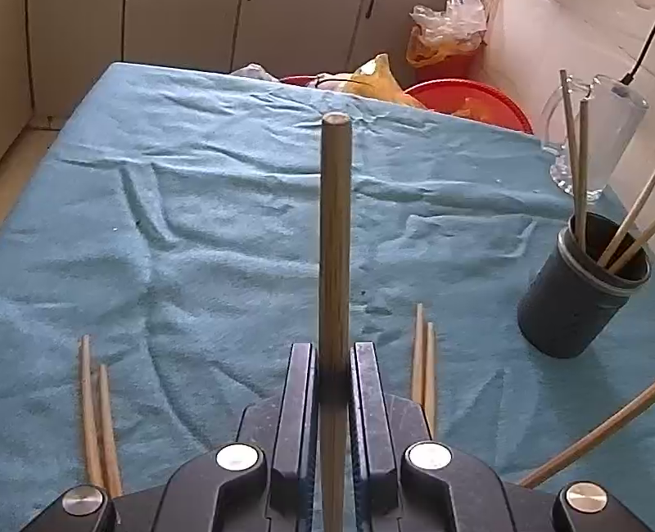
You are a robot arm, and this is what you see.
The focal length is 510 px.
<question>The point at column 152, row 112 — depth? (Unit: meters)</question>
<answer>0.515 m.</answer>
<question>The point at column 357, row 281 — depth? (Unit: meters)</question>
<answer>0.406 m.</answer>
<question>The point at column 390, row 382 — depth? (Unit: meters)</question>
<answer>0.345 m.</answer>
